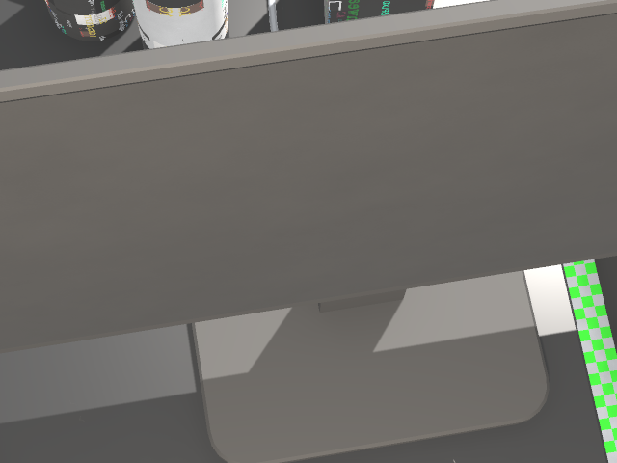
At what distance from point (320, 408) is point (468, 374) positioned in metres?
0.097

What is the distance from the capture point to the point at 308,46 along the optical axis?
460 millimetres

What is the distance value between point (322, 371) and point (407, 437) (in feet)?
0.222

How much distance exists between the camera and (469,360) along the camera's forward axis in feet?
2.776

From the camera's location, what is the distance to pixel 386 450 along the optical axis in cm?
83.7

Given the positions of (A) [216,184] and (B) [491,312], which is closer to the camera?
(A) [216,184]

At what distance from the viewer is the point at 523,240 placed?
737mm

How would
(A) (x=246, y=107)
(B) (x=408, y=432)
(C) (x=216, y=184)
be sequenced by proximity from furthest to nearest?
(B) (x=408, y=432)
(C) (x=216, y=184)
(A) (x=246, y=107)

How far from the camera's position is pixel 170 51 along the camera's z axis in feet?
1.499

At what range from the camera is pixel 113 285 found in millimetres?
687

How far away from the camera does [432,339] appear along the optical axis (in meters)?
0.850

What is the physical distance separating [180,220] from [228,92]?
0.136m

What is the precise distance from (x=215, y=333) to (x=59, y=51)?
23.3 centimetres

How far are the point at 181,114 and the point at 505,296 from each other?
0.415 metres

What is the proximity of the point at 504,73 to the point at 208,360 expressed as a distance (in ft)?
1.273

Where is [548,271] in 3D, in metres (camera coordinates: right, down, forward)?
(0.159, 0.027, 0.876)

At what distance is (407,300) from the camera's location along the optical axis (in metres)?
0.858

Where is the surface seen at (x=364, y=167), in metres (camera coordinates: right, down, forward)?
(0.025, -0.028, 0.582)

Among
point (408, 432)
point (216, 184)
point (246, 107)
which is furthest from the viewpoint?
point (408, 432)

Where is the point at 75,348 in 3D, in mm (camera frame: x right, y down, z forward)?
(-150, 76, 853)

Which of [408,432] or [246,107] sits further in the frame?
[408,432]

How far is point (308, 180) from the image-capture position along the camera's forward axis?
58.6 cm
